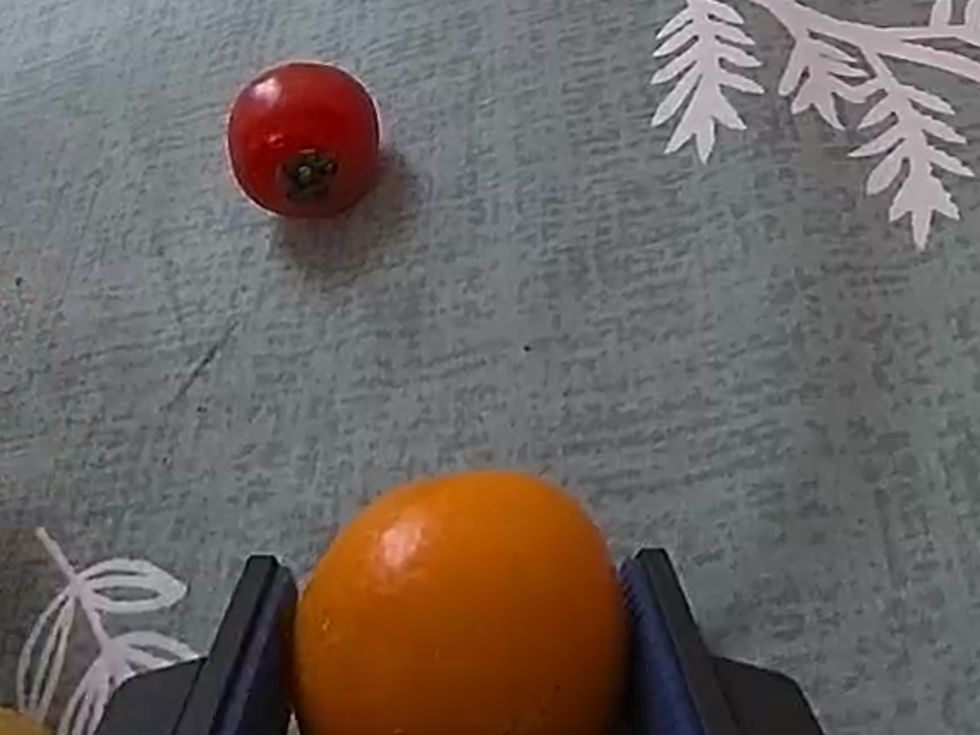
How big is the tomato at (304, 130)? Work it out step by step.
Physical size ≈ 2.9 cm
Edges: (304, 62), (304, 220)
Size in the image = 220 - 62 = 158 px
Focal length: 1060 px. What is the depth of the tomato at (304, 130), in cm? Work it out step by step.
Distance = focal length × physical size / size in the image = 1060 × 2.9 / 158 = 19.5 cm
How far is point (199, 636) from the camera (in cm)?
14.6
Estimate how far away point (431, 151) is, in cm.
19.8
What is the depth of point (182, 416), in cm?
17.7
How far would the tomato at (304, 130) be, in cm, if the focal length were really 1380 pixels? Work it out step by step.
Distance = focal length × physical size / size in the image = 1380 × 2.9 / 158 = 25.3 cm
